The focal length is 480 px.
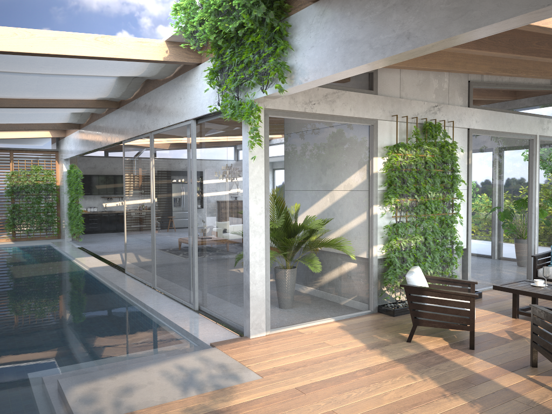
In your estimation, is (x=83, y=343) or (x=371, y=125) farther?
(x=371, y=125)

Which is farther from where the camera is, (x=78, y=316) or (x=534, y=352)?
(x=78, y=316)

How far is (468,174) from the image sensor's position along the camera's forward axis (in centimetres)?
762

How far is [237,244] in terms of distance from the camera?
19.4 feet

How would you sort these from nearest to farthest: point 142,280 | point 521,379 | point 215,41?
point 521,379
point 215,41
point 142,280

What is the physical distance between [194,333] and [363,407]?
262 cm

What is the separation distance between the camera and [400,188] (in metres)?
6.51

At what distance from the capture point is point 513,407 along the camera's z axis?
3.74 m

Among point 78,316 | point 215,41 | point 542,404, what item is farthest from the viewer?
point 78,316

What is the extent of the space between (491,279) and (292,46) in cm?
569

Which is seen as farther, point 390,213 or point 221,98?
point 390,213

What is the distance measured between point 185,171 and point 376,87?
2967mm

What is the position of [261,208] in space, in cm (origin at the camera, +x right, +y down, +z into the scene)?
(-17, 2, 553)

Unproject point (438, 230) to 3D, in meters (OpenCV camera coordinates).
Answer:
(2.38, 0.35, 7.01)

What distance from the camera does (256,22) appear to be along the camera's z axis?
15.0ft

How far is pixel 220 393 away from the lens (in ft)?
13.3

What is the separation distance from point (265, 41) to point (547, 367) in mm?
4199

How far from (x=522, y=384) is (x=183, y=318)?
13.4 ft

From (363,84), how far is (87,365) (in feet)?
15.6

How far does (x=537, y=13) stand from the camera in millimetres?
2700

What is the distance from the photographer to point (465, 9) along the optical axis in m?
3.02

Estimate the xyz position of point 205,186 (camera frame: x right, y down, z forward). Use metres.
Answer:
(-0.99, -0.29, 6.67)

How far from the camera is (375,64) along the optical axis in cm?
382
